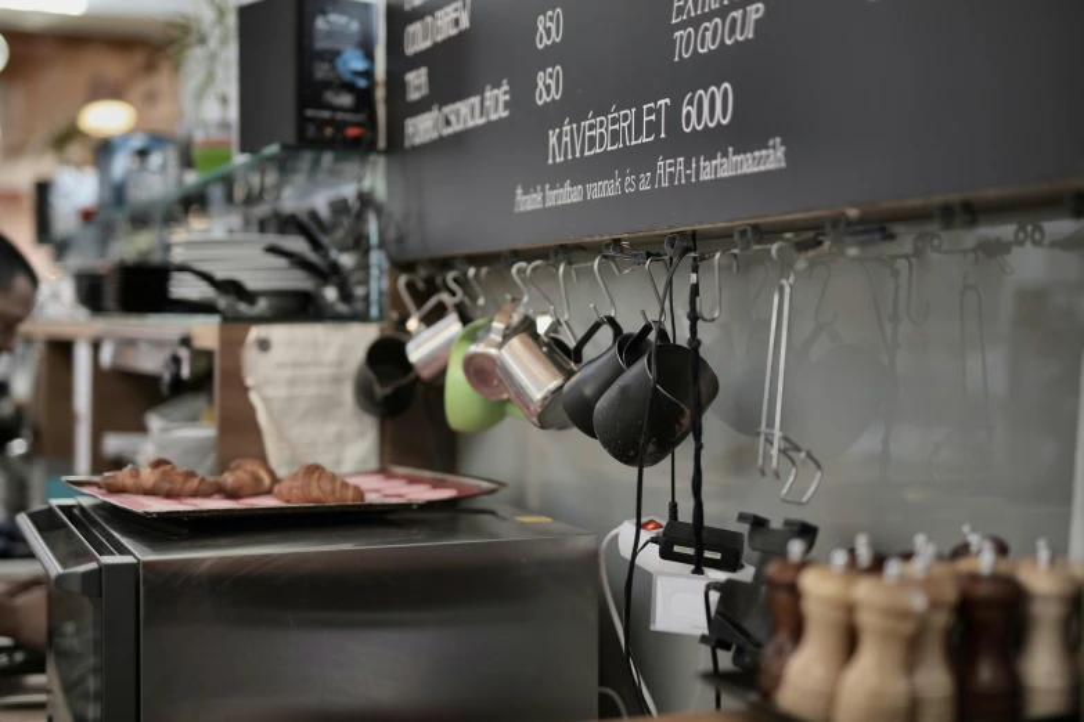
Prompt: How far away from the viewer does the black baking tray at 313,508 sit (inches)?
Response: 72.8 inches

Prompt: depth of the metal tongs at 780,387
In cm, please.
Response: 157.7 centimeters

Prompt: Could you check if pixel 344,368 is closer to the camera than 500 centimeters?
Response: Yes

